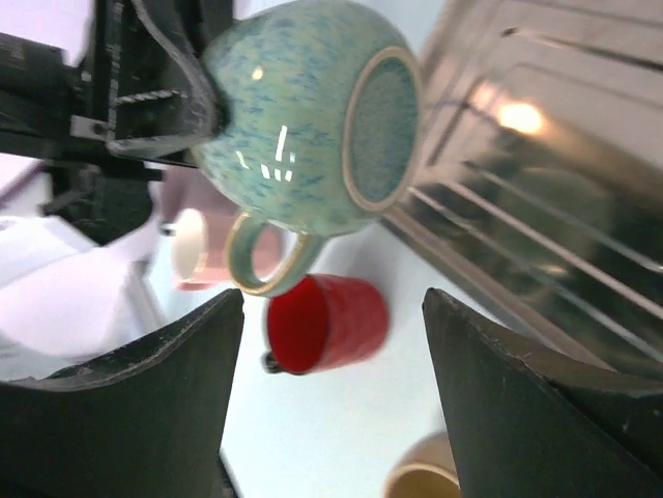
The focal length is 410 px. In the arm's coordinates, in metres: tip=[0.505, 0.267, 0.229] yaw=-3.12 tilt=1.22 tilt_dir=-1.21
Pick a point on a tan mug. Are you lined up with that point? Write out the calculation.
Tan mug: pixel (420, 464)
Spot straight below the gripper: (522, 307)
Offset right in the picture ≈ -0.044 m
Offset up in the picture ≈ -0.098 m
Picture right, in the arm's axes = (cos(yaw), sin(yaw)) = (cos(-3.12), sin(-3.12)) = (-1.000, -0.022)
Picture up, in the arm's axes = (-sin(yaw), cos(yaw)) = (0.022, -1.000)
Move = offset right · picture right + offset up · picture up = -0.044 · (-1.000, -0.022) + (-0.098) · (0.022, -1.000) = (0.042, 0.099) m
Goal = tip + move = (0.505, 0.267) + (0.042, 0.099) = (0.547, 0.366) m
Length of the move = √(0.042² + 0.099²) = 0.108 m
Lined up (within 0.02 m)? 0.108 ≥ 0.02, so no
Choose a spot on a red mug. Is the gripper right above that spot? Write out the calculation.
Red mug: pixel (316, 339)
Spot straight below the gripper: (522, 307)
Offset right in the picture ≈ -0.189 m
Offset up in the picture ≈ -0.025 m
Picture right, in the arm's axes = (cos(yaw), sin(yaw)) = (cos(-3.12), sin(-3.12)) = (-1.000, -0.022)
Picture up, in the arm's axes = (-sin(yaw), cos(yaw)) = (0.022, -1.000)
Move = offset right · picture right + offset up · picture up = -0.189 · (-1.000, -0.022) + (-0.025) · (0.022, -1.000) = (0.188, 0.029) m
Goal = tip + move = (0.505, 0.267) + (0.188, 0.029) = (0.693, 0.296) m
Length of the move = √(0.188² + 0.029²) = 0.190 m
Lined up (within 0.02 m)? 0.190 ≥ 0.02, so no
